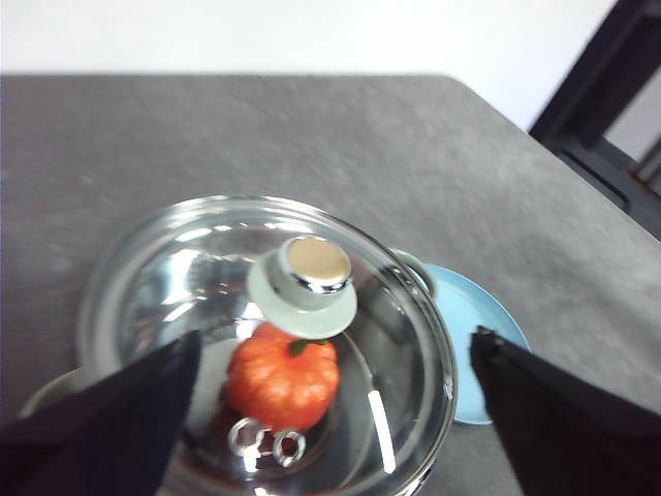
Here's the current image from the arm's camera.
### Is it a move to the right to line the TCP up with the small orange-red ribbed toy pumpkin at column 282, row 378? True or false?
false

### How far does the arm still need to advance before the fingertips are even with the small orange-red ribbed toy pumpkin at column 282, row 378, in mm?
~157 millimetres

